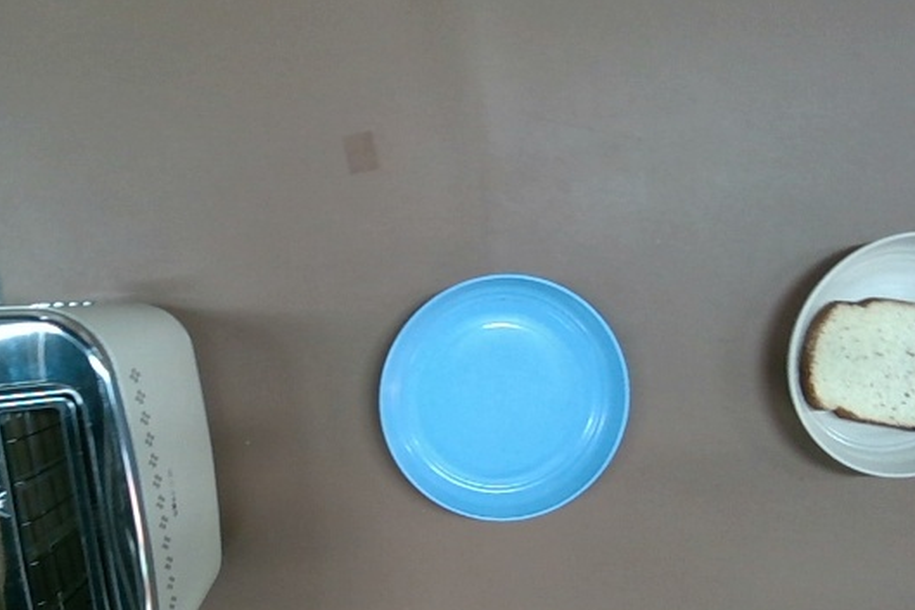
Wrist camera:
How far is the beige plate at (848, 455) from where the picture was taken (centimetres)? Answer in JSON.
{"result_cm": 54.9}

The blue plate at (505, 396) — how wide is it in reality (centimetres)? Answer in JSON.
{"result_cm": 20.3}

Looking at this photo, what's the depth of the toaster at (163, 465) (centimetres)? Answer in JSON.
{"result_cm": 42.5}

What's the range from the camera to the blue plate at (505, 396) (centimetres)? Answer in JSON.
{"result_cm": 54.8}

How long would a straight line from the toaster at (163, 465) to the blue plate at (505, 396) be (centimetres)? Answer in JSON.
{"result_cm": 27.2}

